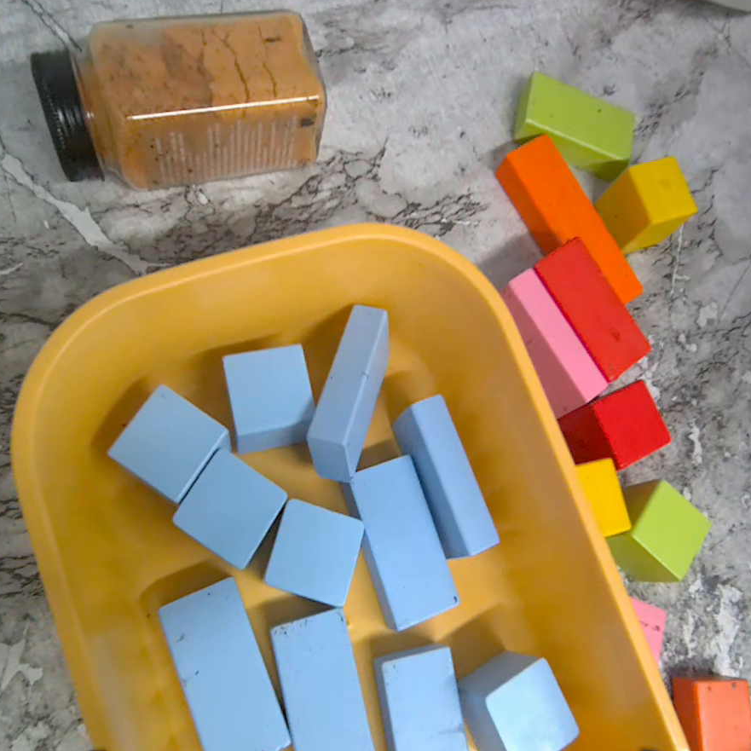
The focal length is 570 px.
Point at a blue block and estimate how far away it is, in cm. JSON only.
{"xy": [216, 655], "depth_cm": 20.2}
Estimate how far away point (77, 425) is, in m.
0.187
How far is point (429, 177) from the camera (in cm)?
27.6
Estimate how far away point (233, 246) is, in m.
0.248
